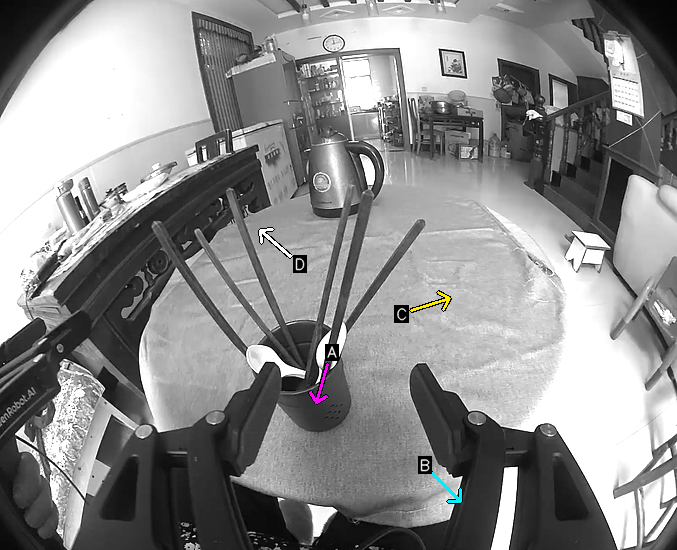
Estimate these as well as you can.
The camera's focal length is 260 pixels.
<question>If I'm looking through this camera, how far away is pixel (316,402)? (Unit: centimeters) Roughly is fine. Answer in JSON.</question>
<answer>{"value_cm": 21}</answer>
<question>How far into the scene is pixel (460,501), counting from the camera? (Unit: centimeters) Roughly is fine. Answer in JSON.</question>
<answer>{"value_cm": 4}</answer>
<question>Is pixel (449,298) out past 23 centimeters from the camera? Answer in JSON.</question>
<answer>{"value": true}</answer>
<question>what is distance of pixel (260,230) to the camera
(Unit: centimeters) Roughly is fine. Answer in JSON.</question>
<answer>{"value_cm": 67}</answer>
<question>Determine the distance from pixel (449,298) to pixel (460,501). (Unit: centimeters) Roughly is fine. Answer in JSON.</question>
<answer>{"value_cm": 37}</answer>
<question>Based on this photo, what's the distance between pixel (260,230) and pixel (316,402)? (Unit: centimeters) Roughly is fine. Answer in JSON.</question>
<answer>{"value_cm": 57}</answer>
